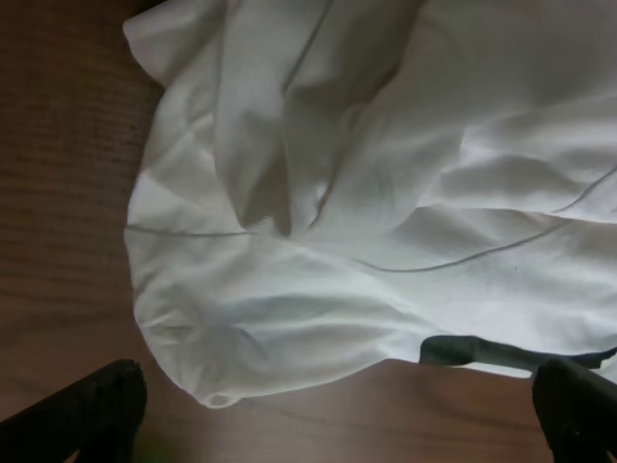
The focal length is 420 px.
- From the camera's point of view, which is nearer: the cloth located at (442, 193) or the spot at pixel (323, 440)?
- The cloth located at (442, 193)
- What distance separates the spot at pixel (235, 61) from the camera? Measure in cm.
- Approx. 7.4 cm
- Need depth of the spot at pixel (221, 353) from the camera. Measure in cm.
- Approx. 12.6 cm
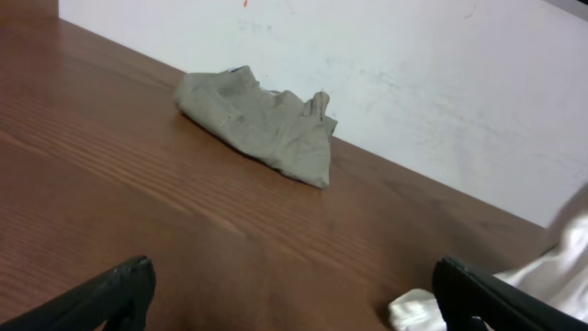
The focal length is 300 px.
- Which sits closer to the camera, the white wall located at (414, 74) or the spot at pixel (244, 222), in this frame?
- The spot at pixel (244, 222)
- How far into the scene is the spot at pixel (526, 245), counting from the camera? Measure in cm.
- Approx. 56.2 cm
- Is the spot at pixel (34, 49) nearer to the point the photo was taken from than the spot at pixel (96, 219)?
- No
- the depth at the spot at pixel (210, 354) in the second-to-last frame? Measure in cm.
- Approx. 12.5 cm
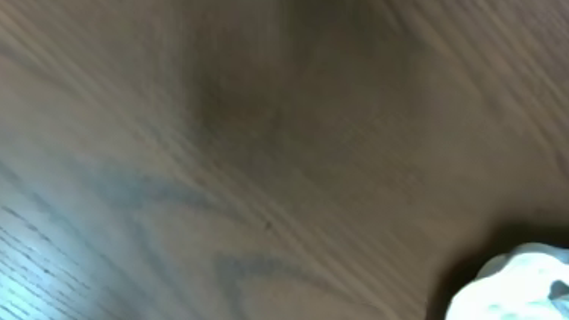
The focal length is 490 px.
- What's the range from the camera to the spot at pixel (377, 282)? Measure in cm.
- Approx. 37.3 cm
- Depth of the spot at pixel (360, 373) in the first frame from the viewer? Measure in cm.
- Approx. 20.1 cm
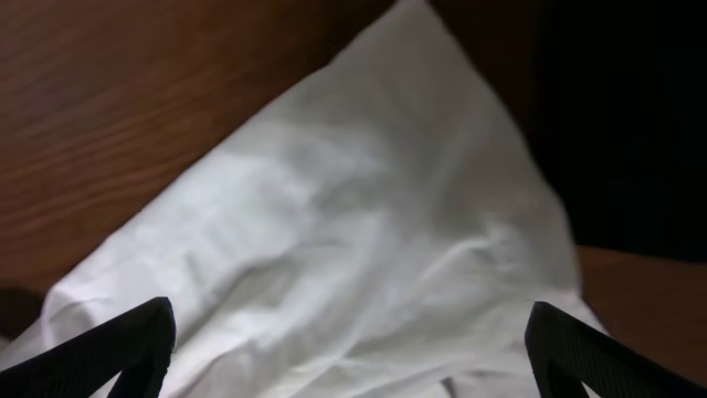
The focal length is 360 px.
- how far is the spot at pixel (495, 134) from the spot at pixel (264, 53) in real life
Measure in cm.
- Approx. 9.7 cm
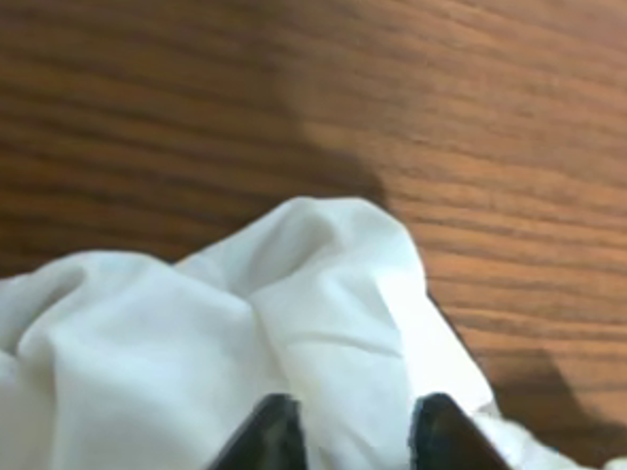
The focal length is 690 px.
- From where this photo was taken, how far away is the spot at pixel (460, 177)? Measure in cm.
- Approx. 16.8 cm
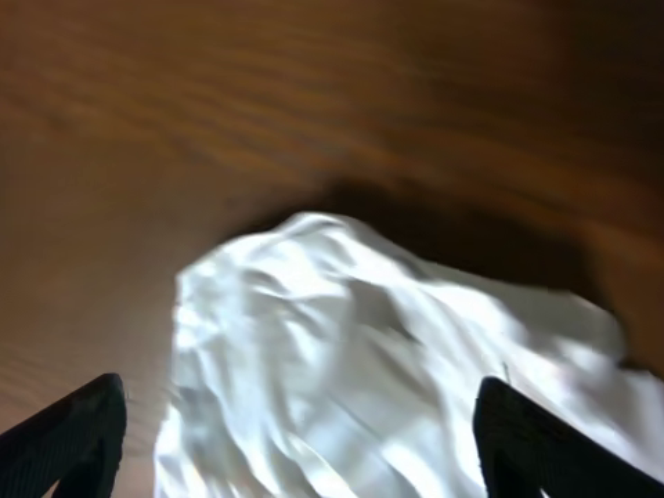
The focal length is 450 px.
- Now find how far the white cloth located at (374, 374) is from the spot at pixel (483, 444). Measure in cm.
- Approx. 14.8 cm
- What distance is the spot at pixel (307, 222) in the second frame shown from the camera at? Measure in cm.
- Approx. 38.2 cm
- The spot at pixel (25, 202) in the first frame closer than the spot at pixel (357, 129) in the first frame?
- No
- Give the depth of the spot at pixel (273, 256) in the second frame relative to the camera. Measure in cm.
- Approx. 31.8 cm
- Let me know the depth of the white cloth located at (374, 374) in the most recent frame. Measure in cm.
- Approx. 24.0 cm
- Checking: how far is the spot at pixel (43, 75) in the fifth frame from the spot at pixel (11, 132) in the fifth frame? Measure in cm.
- Approx. 1.2 cm
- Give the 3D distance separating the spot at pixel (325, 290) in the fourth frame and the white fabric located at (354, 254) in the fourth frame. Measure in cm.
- Approx. 1.9 cm
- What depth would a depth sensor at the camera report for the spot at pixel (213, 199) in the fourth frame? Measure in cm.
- Approx. 16.0 cm
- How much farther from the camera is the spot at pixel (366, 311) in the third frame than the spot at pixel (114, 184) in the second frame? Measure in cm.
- 5.4 cm
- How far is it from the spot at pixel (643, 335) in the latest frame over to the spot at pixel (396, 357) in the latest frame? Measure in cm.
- Approx. 13.8 cm
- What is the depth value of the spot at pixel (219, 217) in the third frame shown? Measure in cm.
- Approx. 34.0 cm
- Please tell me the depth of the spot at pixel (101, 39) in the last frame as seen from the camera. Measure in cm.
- Approx. 26.4 cm
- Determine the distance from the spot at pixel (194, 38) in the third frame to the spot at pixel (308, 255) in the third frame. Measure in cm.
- Approx. 17.3 cm
